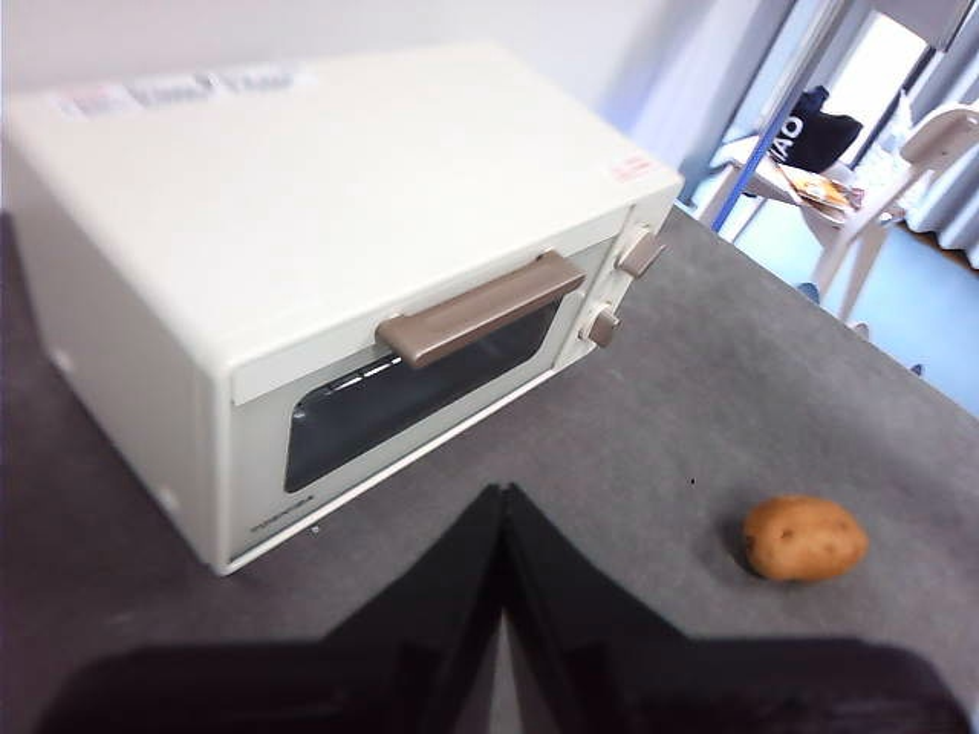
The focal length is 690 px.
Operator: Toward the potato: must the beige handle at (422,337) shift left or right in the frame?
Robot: Right
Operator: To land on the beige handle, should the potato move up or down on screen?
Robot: Up
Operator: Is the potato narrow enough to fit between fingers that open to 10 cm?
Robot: Yep
